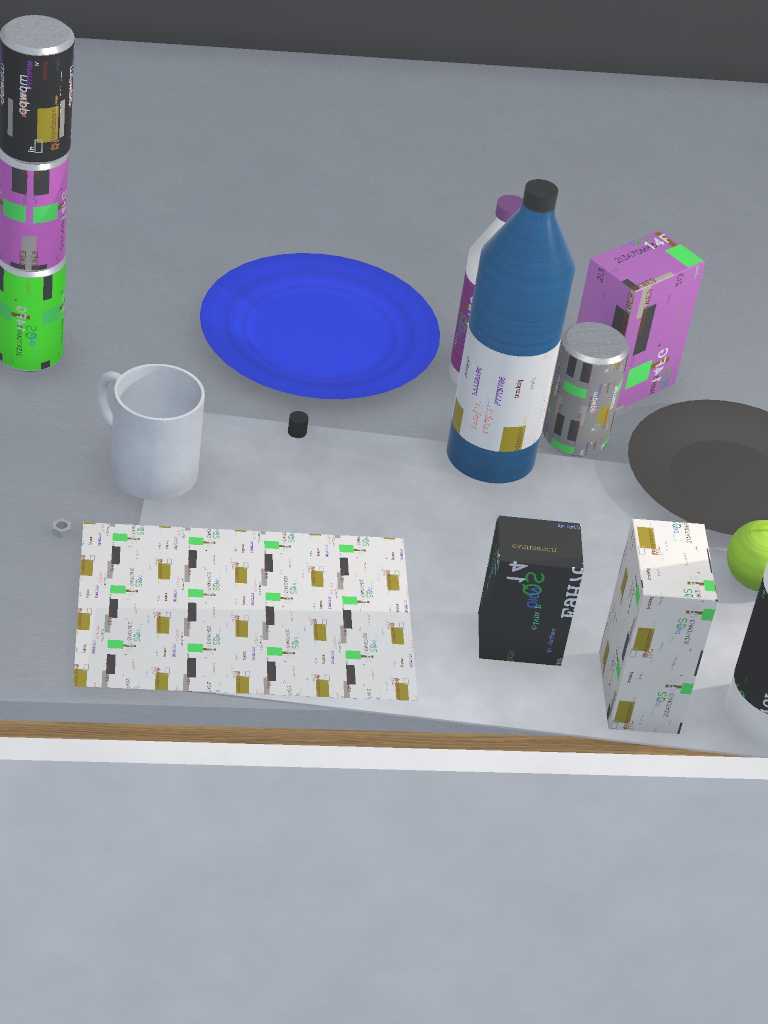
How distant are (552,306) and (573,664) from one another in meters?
0.33

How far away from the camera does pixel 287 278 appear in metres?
2.48

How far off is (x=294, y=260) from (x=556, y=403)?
0.36 m

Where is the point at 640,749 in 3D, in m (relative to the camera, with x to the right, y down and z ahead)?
(0.360, 0.333, 3.306)

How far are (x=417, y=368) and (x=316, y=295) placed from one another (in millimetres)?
162

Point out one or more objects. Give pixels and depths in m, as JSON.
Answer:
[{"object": "can", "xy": [32, 317], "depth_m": 2.278}, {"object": "bottle", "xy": [512, 342], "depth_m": 2.167}]

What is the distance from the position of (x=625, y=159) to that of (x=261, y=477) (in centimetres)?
74.8

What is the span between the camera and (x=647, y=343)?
92.60 inches

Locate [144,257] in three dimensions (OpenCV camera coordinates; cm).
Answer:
(-25.3, -26.9, 249.4)

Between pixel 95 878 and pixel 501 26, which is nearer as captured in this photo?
pixel 95 878

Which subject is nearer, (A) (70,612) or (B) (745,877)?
(B) (745,877)

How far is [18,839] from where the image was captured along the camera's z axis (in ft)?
5.26

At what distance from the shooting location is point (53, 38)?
6.893ft

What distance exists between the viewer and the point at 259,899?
1.67 metres

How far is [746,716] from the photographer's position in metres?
2.04

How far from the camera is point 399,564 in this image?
217.4 centimetres

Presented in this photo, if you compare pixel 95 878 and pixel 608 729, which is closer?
pixel 95 878

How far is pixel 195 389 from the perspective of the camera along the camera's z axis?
219.4 centimetres
